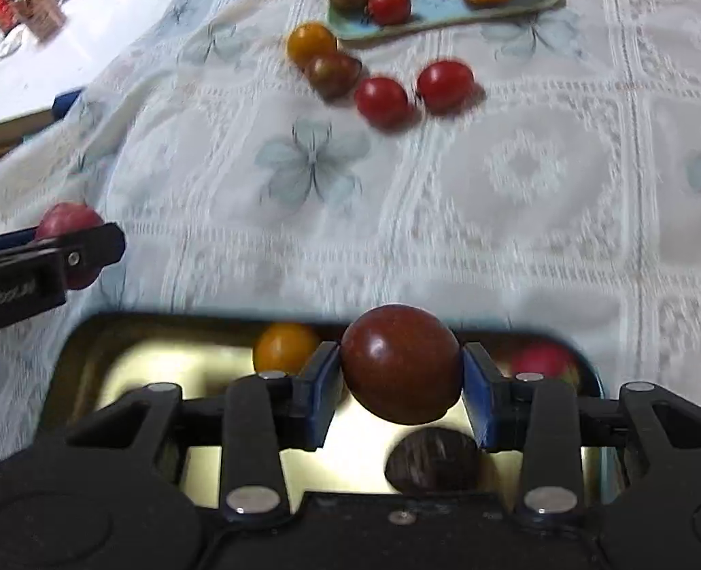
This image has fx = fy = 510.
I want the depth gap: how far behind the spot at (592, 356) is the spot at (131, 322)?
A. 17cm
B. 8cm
B.
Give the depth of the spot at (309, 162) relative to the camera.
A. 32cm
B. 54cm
A.
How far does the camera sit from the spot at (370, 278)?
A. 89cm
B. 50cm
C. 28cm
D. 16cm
C.
